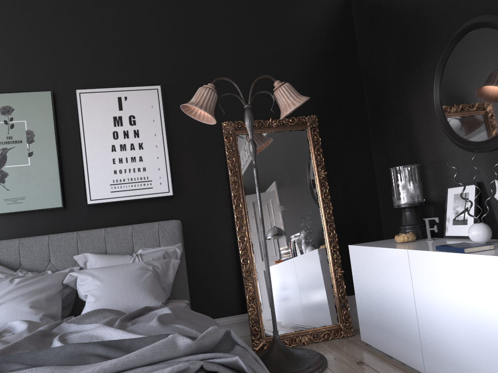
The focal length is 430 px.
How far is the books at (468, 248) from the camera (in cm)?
255.5
